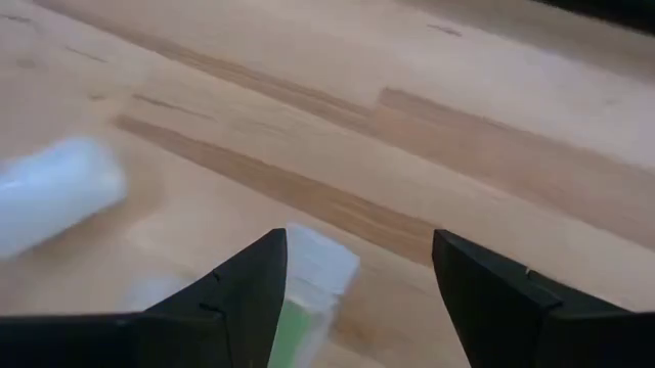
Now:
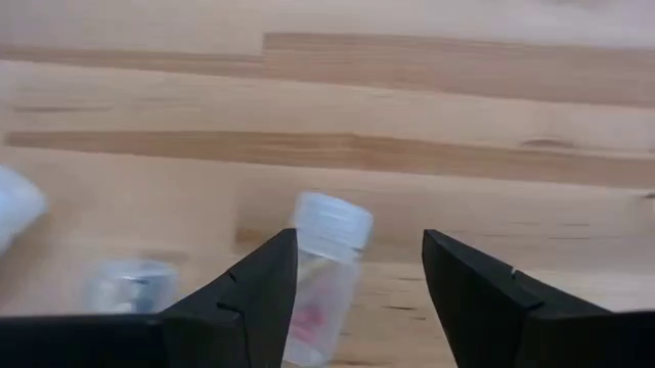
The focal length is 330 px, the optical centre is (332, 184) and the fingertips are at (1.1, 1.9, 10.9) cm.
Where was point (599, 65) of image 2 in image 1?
out of view
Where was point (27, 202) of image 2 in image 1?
[109, 184]
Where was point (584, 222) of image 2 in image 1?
out of view
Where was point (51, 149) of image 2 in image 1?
[147, 141]
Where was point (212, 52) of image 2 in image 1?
[324, 92]
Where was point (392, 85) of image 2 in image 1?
[506, 187]
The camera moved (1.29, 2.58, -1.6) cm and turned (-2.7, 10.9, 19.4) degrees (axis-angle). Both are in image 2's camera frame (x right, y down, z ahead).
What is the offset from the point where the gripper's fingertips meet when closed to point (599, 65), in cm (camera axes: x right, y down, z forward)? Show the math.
Match in image 1: out of view, so can't triangulate
Depth by eye ≈ 18.6 cm
Right of the camera ≈ 15.3 cm
Down from the camera ≈ -6.8 cm
From the fingertips = (right, down, depth) - fingertips = (15.3, -6.8, 18.6) - (1.1, 1.9, 10.9) = (14.2, -8.7, 7.7) cm
Would the fingertips close on that exact spot? no
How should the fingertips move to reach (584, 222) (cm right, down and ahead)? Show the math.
Match in image 1: out of view, so can't triangulate
Depth by eye ≈ 17.0 cm
Right of the camera ≈ 13.2 cm
Down from the camera ≈ 2.0 cm
From the fingertips = (right, down, depth) - fingertips = (13.2, 2.0, 17.0) - (1.1, 1.9, 10.9) = (12.1, 0.1, 6.1) cm
Would the fingertips close on that exact spot? no
